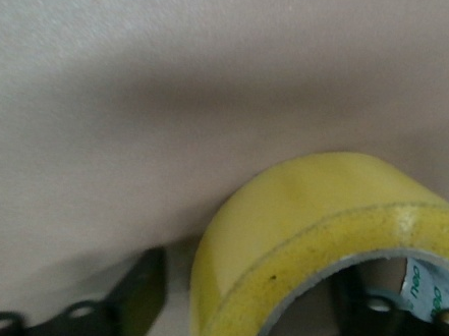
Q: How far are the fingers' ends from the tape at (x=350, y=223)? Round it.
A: The tape at (x=350, y=223) is 3in away.
